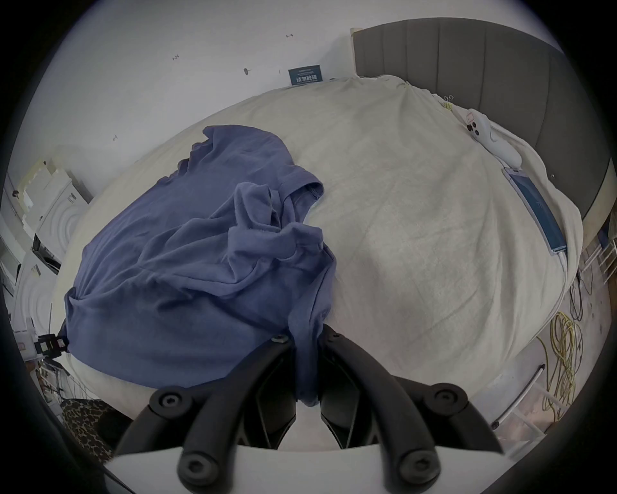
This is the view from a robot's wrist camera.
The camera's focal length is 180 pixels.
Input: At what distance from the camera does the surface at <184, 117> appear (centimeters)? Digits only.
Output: 73.2
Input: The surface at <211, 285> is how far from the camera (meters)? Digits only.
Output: 0.136
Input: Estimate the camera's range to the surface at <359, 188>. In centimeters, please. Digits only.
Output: 17.4
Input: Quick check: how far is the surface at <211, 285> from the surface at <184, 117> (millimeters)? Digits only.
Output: 1191
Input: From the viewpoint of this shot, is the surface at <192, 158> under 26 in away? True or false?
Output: True
